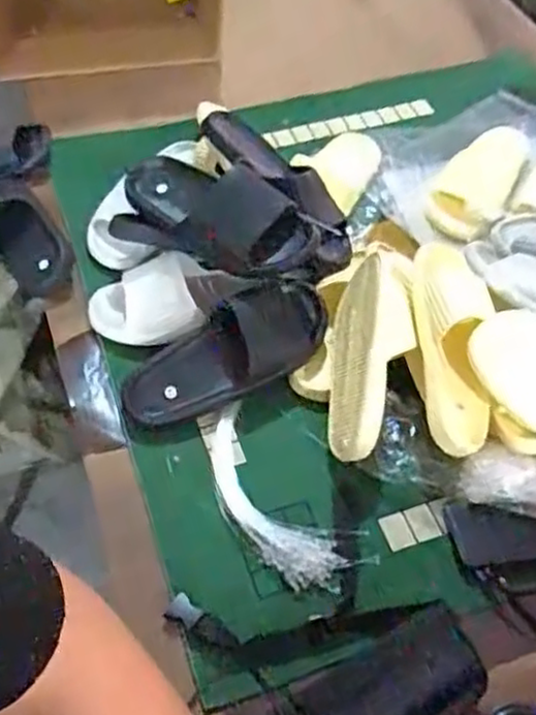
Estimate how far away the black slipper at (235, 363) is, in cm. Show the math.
Edge pixels: (122, 403), (323, 303)
Actual size parallel to the image plane ≈ 27.0 cm
Size in the image = sqrt((323 - 122)^2 + (403 - 303)^2) = 225 px
Focal length ≈ 730 px
Distance = focal length * actual size / size in the image = 730 * 27.0 / 225 = 87.6 cm
